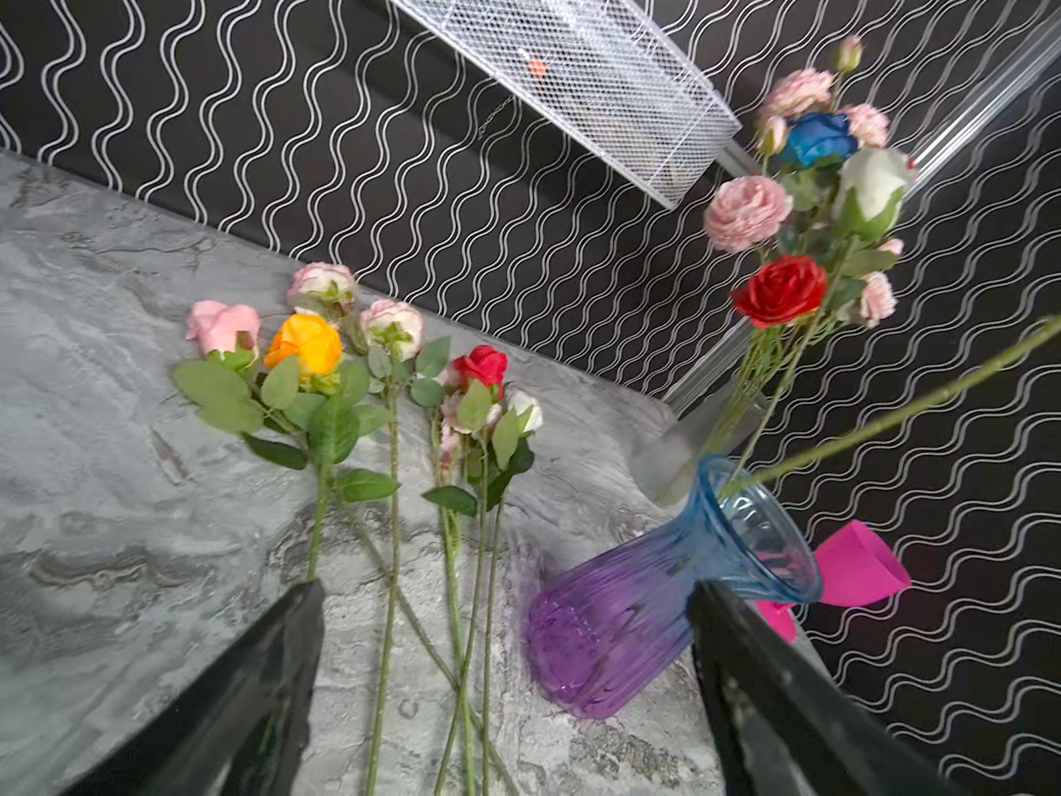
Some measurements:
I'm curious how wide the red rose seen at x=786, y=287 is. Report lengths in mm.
Maybe 60mm.

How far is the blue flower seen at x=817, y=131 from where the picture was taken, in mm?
Maybe 438mm.

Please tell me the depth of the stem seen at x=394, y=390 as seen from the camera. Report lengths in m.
Maybe 0.477m.

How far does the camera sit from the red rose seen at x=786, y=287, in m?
Roughly 0.443m from the viewpoint.

